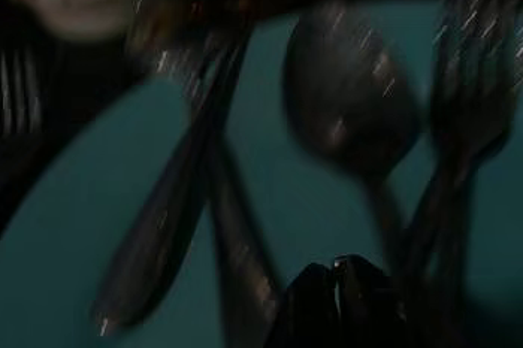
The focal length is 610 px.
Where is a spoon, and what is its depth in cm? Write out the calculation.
Location: (351, 108)
Opposite edges: (322, 158), (416, 102)
Apparent size = √((416 - 322)² + (158 - 102)²) = 109 px
Real size ≈ 3.3 cm
Depth = focal length × real size / apparent size = 610 × 3.3 / 109 = 18.5 cm
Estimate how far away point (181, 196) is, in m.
0.185
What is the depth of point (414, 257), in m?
0.164
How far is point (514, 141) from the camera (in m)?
0.182
